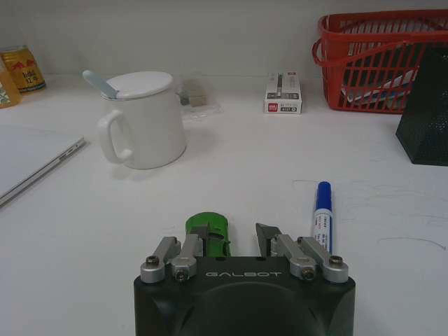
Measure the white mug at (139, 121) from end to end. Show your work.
Physical span ~ 11.6 cm
Opposite edges: (131, 74), (147, 168)
Span in pixels = sqrt((147 - 131)**2 + (168 - 74)**2) = 95 px
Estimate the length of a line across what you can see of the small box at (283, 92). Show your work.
Physical span ~ 5.6 cm
Opposite edges: (266, 92), (300, 92)
Span in pixels = 300 - 266 = 34 px
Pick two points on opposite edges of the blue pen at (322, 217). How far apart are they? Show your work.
Physical span ~ 1.5 cm
Opposite edges: (314, 217), (331, 217)
Span in pixels = 331 - 314 = 17 px
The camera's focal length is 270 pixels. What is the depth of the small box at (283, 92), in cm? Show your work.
Distance = focal length * physical span / span in pixels = 270 * 5.6 / 34 = 44.5 cm
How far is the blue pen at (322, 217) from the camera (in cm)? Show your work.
Distance = focal length * physical span / span in pixels = 270 * 1.5 / 17 = 23.8 cm
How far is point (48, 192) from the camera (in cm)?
31.4
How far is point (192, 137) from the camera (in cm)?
39.6
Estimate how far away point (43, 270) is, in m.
0.230
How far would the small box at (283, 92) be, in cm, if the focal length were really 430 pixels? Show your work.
Distance = focal length * physical span / span in pixels = 430 * 5.6 / 34 = 70.8 cm
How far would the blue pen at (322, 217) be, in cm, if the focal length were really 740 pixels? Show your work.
Distance = focal length * physical span / span in pixels = 740 * 1.5 / 17 = 65.3 cm
